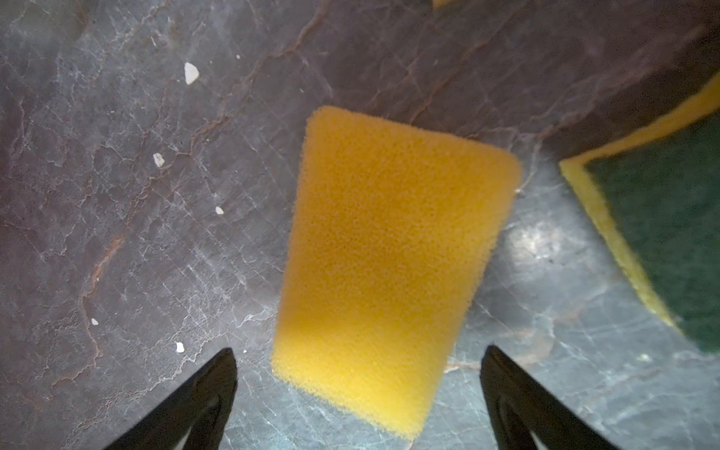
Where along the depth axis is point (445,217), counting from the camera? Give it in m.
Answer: 0.080 m
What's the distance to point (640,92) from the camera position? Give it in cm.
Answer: 8.2 cm
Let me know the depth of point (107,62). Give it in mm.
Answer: 133 mm
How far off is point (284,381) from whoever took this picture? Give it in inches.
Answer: 6.0 in
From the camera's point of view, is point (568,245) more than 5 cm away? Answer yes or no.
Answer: Yes
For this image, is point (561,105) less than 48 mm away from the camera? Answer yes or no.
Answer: No
